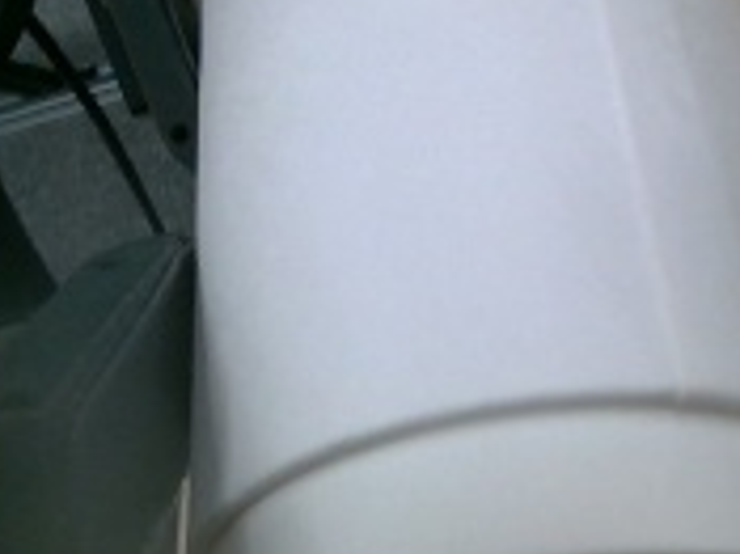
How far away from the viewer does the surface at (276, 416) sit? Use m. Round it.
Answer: 0.07 meters
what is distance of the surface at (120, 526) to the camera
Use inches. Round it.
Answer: 3 inches
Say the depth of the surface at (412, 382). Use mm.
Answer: 65 millimeters
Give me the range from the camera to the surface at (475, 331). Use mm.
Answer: 66 millimeters
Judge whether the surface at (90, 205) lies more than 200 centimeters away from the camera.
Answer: No
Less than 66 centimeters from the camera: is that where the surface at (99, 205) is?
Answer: No
